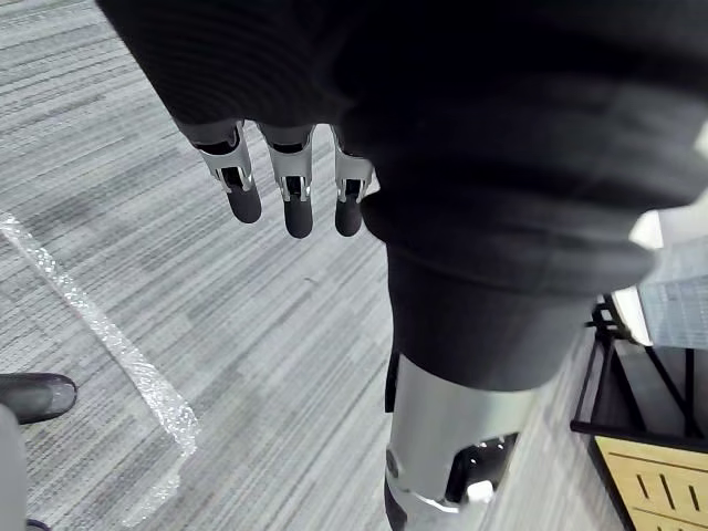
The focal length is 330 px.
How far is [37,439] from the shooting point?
1.480 ft

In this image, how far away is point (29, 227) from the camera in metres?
0.492

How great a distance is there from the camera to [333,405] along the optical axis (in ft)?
2.336

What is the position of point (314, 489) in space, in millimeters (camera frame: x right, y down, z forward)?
(-95, 420, 661)

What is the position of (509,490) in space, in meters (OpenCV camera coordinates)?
(0.461, 0.672, 1.050)

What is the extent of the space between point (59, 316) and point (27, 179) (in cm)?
21.6

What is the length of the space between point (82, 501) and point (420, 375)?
646 mm

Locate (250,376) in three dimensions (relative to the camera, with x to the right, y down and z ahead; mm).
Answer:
(-209, 186, 622)

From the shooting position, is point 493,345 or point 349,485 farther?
point 349,485

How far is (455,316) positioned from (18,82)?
0.792 m

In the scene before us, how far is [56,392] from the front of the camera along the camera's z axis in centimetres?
47.1

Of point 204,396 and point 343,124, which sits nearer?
point 343,124

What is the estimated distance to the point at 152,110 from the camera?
0.619 meters

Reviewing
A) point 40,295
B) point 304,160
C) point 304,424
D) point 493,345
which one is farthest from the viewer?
point 304,424

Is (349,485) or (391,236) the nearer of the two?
(391,236)

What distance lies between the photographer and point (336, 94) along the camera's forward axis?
0.211 ft

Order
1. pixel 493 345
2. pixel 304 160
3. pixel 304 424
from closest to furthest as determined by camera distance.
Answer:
pixel 493 345
pixel 304 160
pixel 304 424

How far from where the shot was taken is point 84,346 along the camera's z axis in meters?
0.502

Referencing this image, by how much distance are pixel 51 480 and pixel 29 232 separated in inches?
13.94

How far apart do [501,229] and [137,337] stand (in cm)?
62.6

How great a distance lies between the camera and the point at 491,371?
0.197 ft

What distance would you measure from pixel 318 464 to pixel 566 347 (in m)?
0.718

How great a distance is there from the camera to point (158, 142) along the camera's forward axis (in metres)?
0.616
